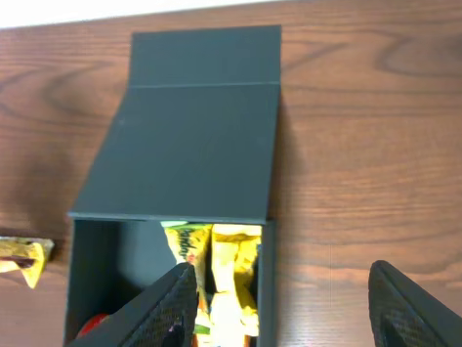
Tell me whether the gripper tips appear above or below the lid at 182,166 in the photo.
below
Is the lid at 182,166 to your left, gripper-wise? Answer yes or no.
yes
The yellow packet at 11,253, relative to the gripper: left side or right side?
left
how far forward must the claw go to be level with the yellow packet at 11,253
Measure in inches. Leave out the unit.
9
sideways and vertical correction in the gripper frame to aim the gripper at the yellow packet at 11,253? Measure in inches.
13 to the left / 7 down
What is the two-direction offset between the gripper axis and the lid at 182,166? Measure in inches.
4 to the left / 3 down
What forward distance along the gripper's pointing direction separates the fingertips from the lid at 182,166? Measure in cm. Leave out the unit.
24
